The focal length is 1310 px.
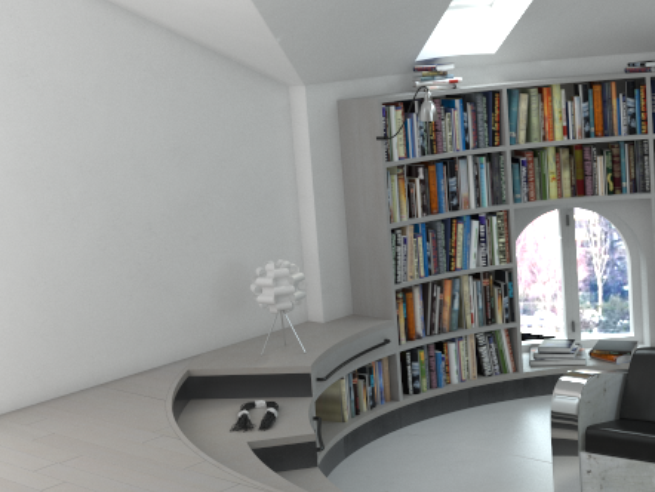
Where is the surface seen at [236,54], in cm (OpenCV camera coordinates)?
(-53, -111, 755)

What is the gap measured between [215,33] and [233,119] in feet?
2.17

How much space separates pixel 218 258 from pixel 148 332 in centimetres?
65

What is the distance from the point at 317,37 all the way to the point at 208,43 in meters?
0.63

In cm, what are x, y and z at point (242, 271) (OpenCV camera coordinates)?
(-51, 15, 784)

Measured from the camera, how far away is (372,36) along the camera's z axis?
25.5 feet

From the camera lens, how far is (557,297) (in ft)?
83.8

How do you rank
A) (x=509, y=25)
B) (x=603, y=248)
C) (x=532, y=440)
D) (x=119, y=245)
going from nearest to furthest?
(x=119, y=245), (x=532, y=440), (x=509, y=25), (x=603, y=248)

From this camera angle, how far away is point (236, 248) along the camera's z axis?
7790mm

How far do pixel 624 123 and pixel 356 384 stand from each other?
2433 mm

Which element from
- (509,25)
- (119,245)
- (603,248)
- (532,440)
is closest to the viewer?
(119,245)

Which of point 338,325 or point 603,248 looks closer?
point 338,325

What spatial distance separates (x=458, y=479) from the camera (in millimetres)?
7293

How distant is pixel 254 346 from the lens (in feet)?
25.3

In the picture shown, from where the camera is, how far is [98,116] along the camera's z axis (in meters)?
6.99

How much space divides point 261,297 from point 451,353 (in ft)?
5.48

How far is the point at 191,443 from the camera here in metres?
5.95

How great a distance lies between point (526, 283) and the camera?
82.7 feet

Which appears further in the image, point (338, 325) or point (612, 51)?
point (612, 51)

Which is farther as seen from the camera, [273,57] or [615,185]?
[615,185]

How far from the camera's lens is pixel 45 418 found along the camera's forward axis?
6.51 m

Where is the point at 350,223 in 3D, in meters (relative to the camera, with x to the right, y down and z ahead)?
(0.14, -0.15, 8.27)

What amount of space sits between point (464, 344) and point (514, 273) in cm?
56
